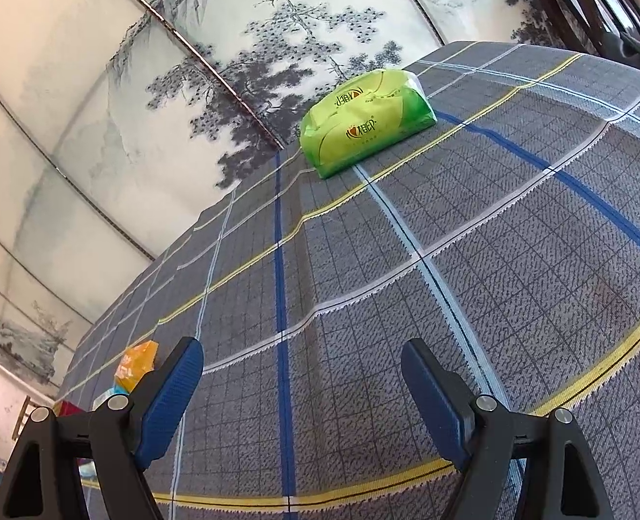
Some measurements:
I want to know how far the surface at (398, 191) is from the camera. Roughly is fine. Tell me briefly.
I'd estimate 22 cm.
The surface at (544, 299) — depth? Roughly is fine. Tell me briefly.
The surface at (544, 299) sits about 10 cm away.
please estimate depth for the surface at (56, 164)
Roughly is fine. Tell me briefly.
Estimated at 56 cm.
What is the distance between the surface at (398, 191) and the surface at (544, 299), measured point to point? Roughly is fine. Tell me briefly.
I get 14 cm.
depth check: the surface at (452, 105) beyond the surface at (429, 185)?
yep
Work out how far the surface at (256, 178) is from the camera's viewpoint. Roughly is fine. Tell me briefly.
Approximately 50 cm.
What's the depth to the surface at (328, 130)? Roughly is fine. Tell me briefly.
I'd estimate 27 cm.
